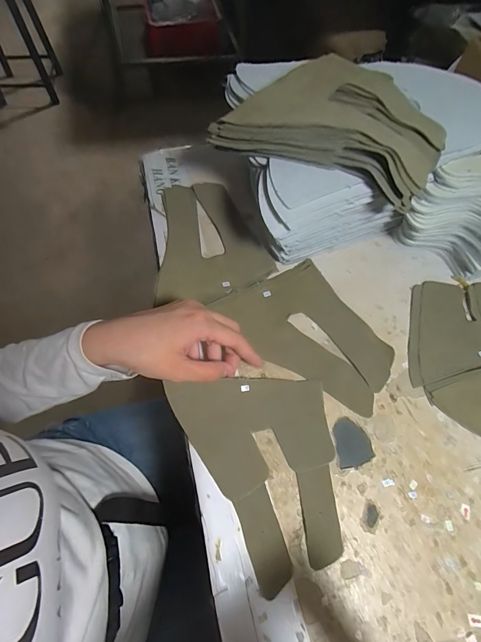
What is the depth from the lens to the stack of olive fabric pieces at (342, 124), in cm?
31.6
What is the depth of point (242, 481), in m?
0.29
